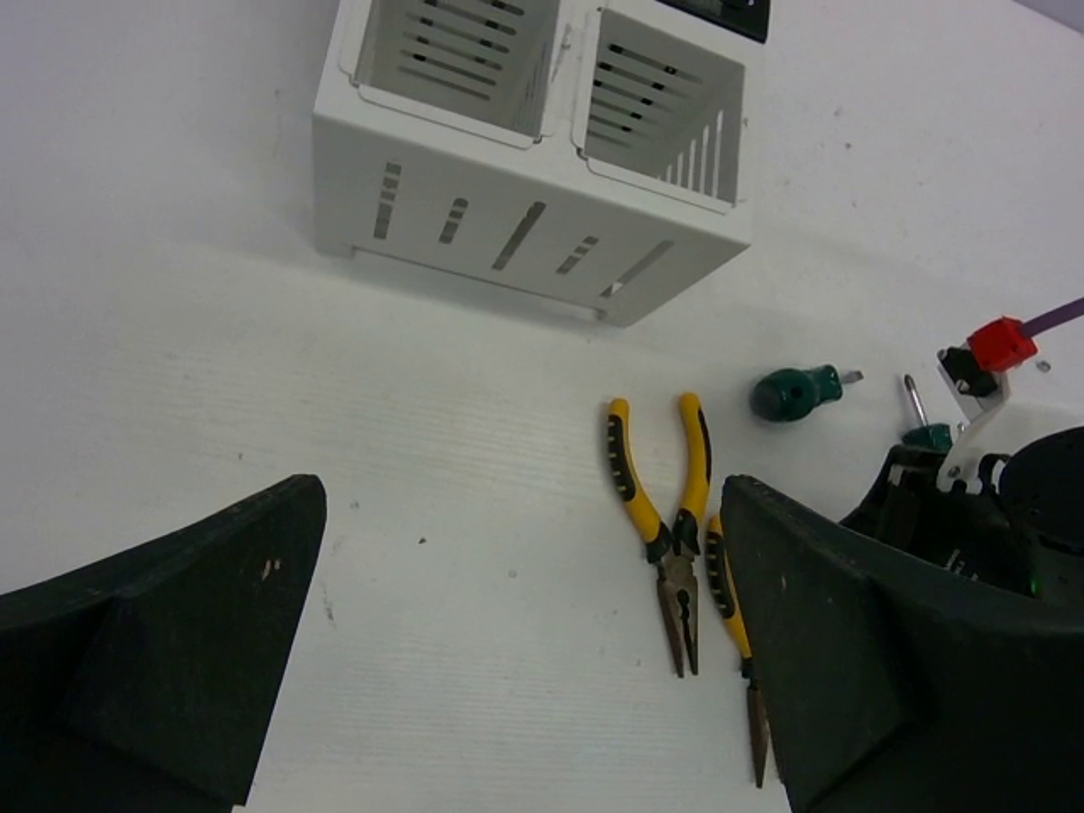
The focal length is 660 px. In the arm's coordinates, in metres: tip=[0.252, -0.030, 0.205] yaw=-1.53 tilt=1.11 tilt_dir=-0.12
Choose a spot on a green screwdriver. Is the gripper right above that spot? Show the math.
Green screwdriver: at (796, 393)
Where the gripper would land: (411, 522)
Offset right in the image ≈ 0.224 m
Offset up in the image ≈ 0.078 m
Image right, in the arm's axes = (cos(yaw), sin(yaw)) = (cos(-1.53), sin(-1.53)) = (0.041, -0.999)
Image up, in the arm's axes = (-sin(yaw), cos(yaw)) = (0.999, 0.041)
Move = offset right × image right + offset up × image up = 0.224 × (0.041, -0.999) + 0.078 × (0.999, 0.041) = (0.087, -0.221) m
Target = tip + move = (0.252, -0.030) + (0.087, -0.221) = (0.339, -0.251) m
Distance to move = √(0.087² + (-0.221)²) = 0.238 m
Lined up (within 0.02 m)? 0.238 ≥ 0.02, so no
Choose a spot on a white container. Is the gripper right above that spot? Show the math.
White container: at (508, 221)
Where the gripper would land: (411, 522)
Offset right in the image ≈ 0.027 m
Offset up in the image ≈ 0.128 m
Image right, in the arm's axes = (cos(yaw), sin(yaw)) = (cos(-1.53), sin(-1.53)) = (0.041, -0.999)
Image up, in the arm's axes = (-sin(yaw), cos(yaw)) = (0.999, 0.041)
Move = offset right × image right + offset up × image up = 0.027 × (0.041, -0.999) + 0.128 × (0.999, 0.041) = (0.129, -0.022) m
Target = tip + move = (0.252, -0.030) + (0.129, -0.022) = (0.381, -0.052) m
Distance to move = √(0.129² + (-0.022)²) = 0.131 m
Lined up (within 0.02 m)? 0.131 ≥ 0.02, so no
